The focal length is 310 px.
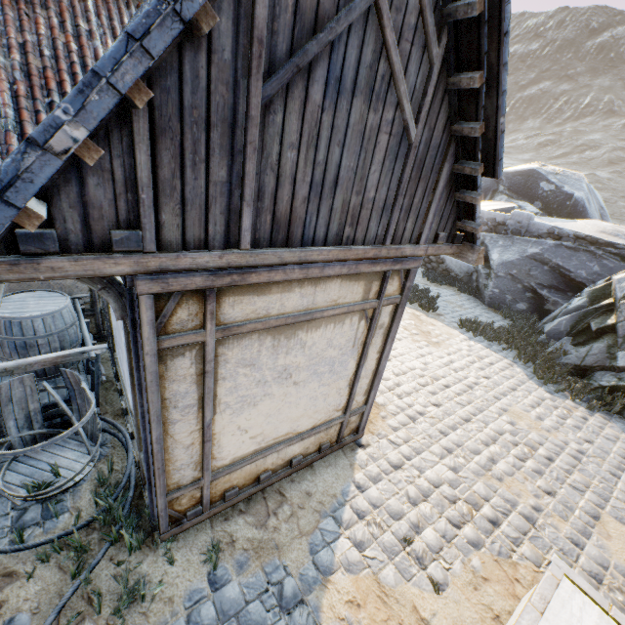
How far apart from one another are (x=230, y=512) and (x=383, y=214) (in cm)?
375

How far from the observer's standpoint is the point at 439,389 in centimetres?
649

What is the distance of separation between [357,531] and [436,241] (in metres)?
3.58

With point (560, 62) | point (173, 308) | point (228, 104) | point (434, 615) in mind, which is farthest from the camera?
point (560, 62)

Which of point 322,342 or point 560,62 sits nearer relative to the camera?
point 322,342

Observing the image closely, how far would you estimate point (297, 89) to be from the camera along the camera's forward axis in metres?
2.07

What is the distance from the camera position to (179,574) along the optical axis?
10.1ft

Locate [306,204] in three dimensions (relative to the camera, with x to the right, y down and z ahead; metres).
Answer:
(-0.05, -0.87, 2.51)

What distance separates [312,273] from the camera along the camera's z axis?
2.79 metres

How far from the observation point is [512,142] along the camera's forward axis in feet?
194

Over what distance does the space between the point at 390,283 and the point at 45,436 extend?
4771 mm

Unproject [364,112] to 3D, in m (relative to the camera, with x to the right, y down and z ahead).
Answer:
(0.41, -1.56, 2.44)

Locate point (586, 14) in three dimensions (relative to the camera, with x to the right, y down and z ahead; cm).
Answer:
(5993, -6528, 6838)

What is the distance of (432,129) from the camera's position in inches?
116

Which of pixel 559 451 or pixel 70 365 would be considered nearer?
pixel 70 365

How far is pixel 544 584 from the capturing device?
2826mm

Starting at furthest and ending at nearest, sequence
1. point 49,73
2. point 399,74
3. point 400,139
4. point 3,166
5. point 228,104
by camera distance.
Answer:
point 49,73 → point 400,139 → point 399,74 → point 228,104 → point 3,166

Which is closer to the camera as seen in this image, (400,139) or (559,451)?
(400,139)

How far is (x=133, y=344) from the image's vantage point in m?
2.29

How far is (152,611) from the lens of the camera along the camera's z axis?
2.81 meters

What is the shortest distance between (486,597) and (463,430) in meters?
2.52

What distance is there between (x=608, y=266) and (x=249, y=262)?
41.6 ft

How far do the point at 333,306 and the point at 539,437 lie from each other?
517cm
